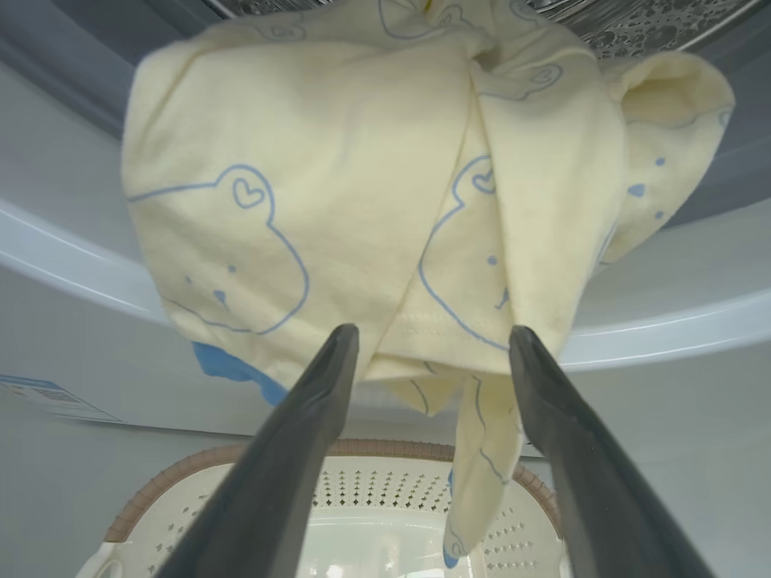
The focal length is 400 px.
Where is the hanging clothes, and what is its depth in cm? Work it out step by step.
Position in the image: (370, 209)
Opposite edges: (153, 53), (576, 310)
Span in the image = √((576 - 153)² + (310 - 53)²) = 495 px
Physical span ≈ 15.0 cm
Distance = focal length × physical span / span in the image = 400 × 15.0 / 495 = 12.1 cm
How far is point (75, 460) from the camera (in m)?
0.358
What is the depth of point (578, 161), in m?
0.132
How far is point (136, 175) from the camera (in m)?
0.116
